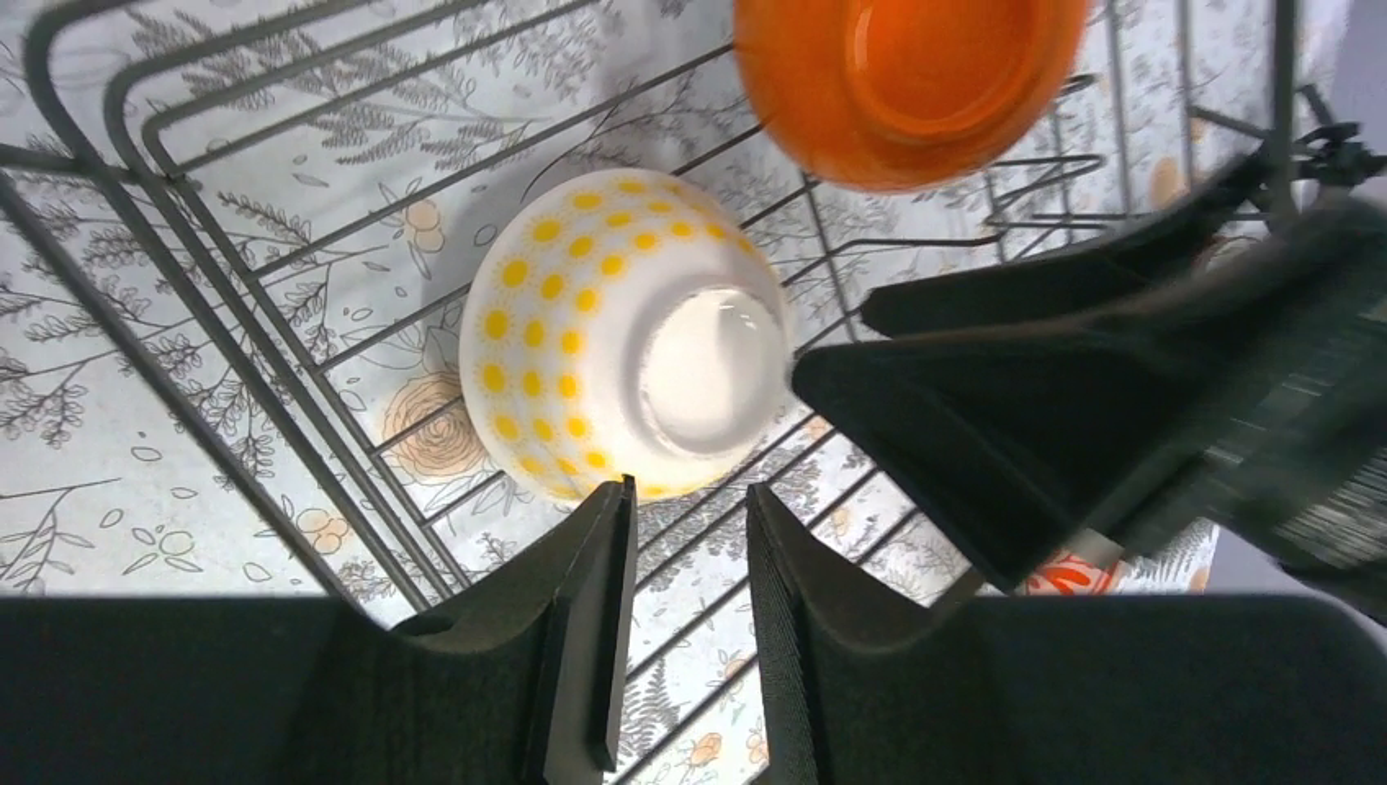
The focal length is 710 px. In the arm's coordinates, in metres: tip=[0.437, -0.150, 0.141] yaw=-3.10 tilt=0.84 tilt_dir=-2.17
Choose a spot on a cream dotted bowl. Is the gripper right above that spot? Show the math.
Cream dotted bowl: pixel (623, 363)
Going straight down, the gripper lands at: (566, 423)
Offset right in the image ≈ 0.014 m
Offset up in the image ≈ 0.017 m
Image right, in the arm's axes = (cos(yaw), sin(yaw)) = (cos(-3.10), sin(-3.10)) = (-0.999, -0.042)
Image up, in the arm's axes = (-sin(yaw), cos(yaw)) = (0.042, -0.999)
Move = offset right × image right + offset up × image up = 0.014 × (-0.999, -0.042) + 0.017 × (0.042, -0.999) = (-0.013, -0.018) m
Goal = tip + move = (0.437, -0.150) + (-0.013, -0.018) = (0.424, -0.168) m
Distance to move = √((-0.013)² + (-0.018)²) = 0.022 m
Lined up (within 0.02 m)? 0.022 ≥ 0.02, so no
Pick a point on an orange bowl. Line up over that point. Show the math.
Orange bowl: pixel (898, 85)
Going straight down, the gripper lands at: (566, 423)
Offset right in the image ≈ 0.095 m
Offset up in the image ≈ 0.095 m
Image right, in the arm's axes = (cos(yaw), sin(yaw)) = (cos(-3.10), sin(-3.10)) = (-0.999, -0.042)
Image up, in the arm's axes = (-sin(yaw), cos(yaw)) = (0.042, -0.999)
Move = offset right × image right + offset up × image up = 0.095 × (-0.999, -0.042) + 0.095 × (0.042, -0.999) = (-0.091, -0.099) m
Goal = tip + move = (0.437, -0.150) + (-0.091, -0.099) = (0.346, -0.249) m
Distance to move = √((-0.091)² + (-0.099)²) = 0.134 m
Lined up to begin with (within 0.02 m)? 0.134 ≥ 0.02, so no
